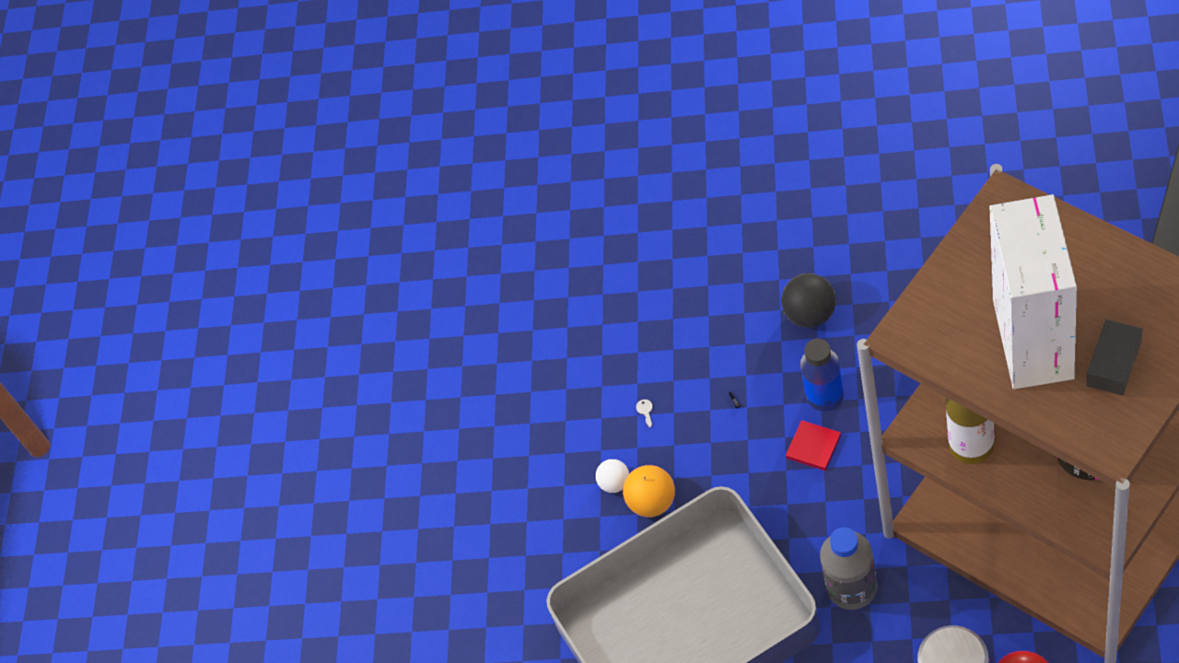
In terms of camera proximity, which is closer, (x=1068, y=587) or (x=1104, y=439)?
(x=1104, y=439)

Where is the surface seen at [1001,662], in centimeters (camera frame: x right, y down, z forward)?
(44.5, 35.7, 234.0)

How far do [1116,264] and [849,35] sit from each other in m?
0.835

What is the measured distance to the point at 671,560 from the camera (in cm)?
252.9

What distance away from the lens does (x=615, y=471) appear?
2562mm

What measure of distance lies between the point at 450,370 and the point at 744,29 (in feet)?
2.053

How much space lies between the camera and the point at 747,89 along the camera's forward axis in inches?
112.76

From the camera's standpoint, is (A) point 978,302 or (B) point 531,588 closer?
(A) point 978,302

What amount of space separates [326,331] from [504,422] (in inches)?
11.13

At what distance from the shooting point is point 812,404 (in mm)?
2594

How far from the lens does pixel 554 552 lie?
256.5 centimetres

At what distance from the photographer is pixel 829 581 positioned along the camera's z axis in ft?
7.936

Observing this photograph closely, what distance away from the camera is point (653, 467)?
100.17 inches

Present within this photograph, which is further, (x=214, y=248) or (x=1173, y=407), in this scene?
(x=214, y=248)

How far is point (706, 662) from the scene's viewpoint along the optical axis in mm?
2455

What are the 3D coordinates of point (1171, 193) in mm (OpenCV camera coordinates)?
(712, -169, 2656)

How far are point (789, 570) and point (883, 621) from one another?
122 millimetres
